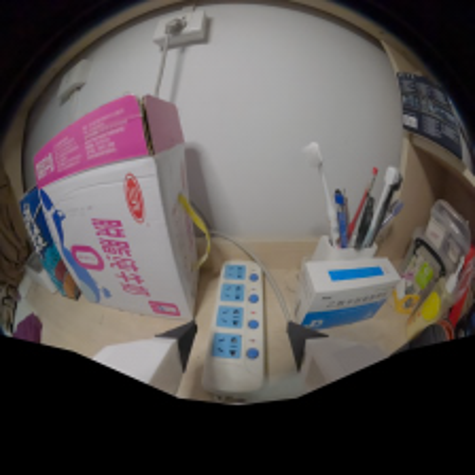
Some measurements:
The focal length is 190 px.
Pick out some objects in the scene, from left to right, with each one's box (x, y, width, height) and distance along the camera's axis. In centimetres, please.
- pink and white carton: [34, 95, 163, 225]; 13.0 cm
- yellow strap: [178, 193, 32, 76]; 20.6 cm
- white power strip: [201, 261, 64, 138]; 16.8 cm
- white and blue box: [295, 259, 106, 70]; 17.8 cm
- white toothbrush: [303, 142, 36, 104]; 14.6 cm
- white pen holder: [312, 235, 65, 26]; 23.3 cm
- blue pen: [335, 189, 13, 59]; 18.1 cm
- black marker: [354, 195, 21, 55]; 18.7 cm
- white toothbrush: [363, 168, 38, 80]; 17.8 cm

